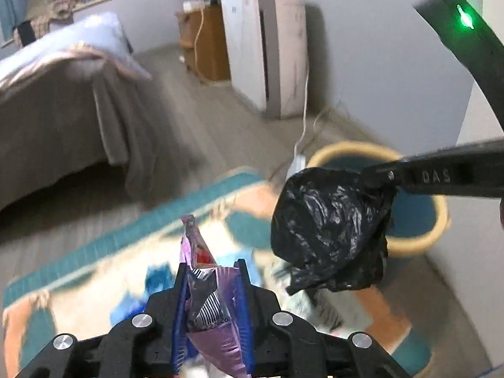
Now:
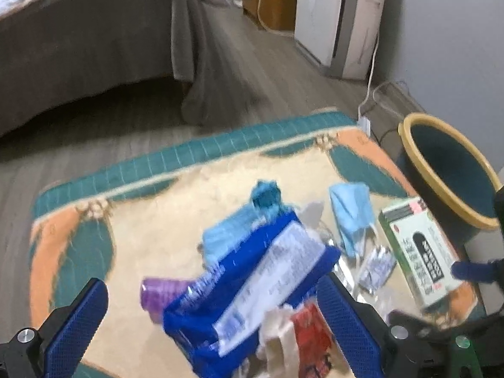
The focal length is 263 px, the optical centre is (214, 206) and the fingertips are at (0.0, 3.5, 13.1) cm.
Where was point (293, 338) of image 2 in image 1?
out of view
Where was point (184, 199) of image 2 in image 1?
[102, 286]
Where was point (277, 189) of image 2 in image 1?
[164, 271]
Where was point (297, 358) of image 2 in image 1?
out of view
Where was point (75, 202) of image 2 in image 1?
[28, 294]
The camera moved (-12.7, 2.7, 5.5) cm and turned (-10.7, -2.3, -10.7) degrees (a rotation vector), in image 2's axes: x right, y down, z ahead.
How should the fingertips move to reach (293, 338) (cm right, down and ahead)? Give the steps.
Match in image 1: out of view, so can't triangulate
Estimated depth ≈ 15.4 cm
Right of the camera ≈ 5.3 cm
Down from the camera ≈ 8.8 cm
From the fingertips = (right, down, depth) − fingertips = (5.3, 8.8, 15.4) − (0.0, 3.5, 13.1) = (5.3, 5.3, 2.3) cm
Between the fingers? no
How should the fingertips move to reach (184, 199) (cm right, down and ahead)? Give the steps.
Match in image 1: (102, 286)
Lens distortion: too large to triangulate
Estimated depth ≈ 31.0 cm
Right of the camera = (x − centre x) × depth ÷ focal length = (184 − 214) × 31.0 ÷ 263 = -3.5 cm
Down from the camera = (y − centre y) × depth ÷ focal length = (199 − 206) × 31.0 ÷ 263 = -0.8 cm
From the fingertips = (right, down, depth) − fingertips = (-3.5, -0.8, 31.0) − (0.0, 3.5, 13.1) = (-3.5, -4.3, 17.9) cm
Between the fingers? no
